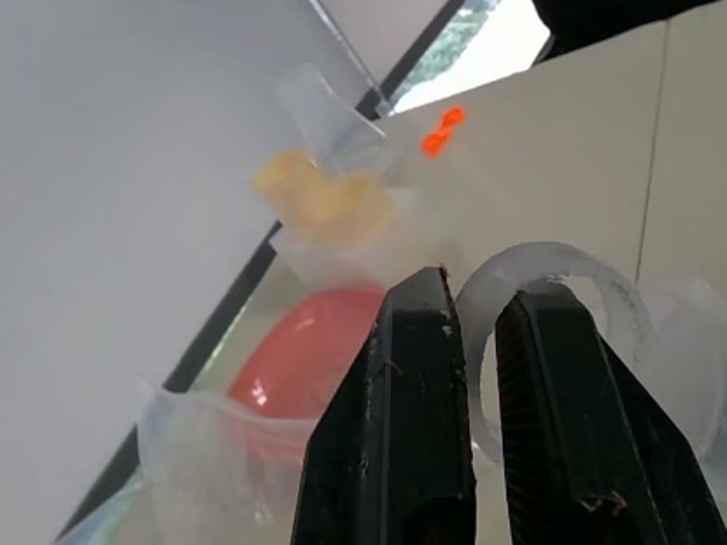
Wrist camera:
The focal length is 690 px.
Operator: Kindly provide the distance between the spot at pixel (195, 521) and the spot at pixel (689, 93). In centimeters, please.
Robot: Around 45 cm.
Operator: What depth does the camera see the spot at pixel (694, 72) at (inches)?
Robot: Looks like 20 in.
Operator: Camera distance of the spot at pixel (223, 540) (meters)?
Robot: The depth is 0.39 m.
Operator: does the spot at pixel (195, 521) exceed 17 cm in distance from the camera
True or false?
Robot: True
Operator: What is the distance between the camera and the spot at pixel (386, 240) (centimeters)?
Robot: Estimated at 49 cm.
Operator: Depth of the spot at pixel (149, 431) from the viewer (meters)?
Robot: 0.46 m.
